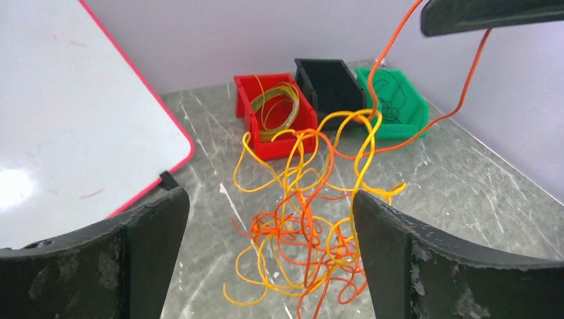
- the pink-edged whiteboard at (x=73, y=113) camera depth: 14.7 inches.
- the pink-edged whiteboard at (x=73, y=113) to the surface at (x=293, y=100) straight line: 13.7 inches.
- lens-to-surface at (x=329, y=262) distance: 16.2 inches.
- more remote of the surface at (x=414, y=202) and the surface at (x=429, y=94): The surface at (x=429, y=94).
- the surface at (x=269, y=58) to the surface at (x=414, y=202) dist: 18.1 inches.
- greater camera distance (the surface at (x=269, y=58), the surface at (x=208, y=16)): The surface at (x=269, y=58).
